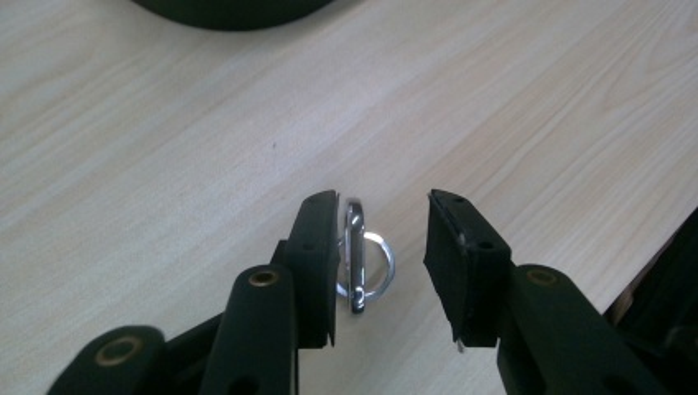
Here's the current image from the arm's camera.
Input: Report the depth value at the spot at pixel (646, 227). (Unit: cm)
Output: 18.4 cm
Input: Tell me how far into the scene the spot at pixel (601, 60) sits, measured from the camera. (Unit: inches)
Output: 7.7 in
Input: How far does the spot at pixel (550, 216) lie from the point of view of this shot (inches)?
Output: 7.0 in
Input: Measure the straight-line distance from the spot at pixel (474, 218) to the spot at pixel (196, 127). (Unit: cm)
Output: 12.6 cm
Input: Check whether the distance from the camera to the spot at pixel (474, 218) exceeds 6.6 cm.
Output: yes
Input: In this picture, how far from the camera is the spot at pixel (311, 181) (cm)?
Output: 16.2 cm
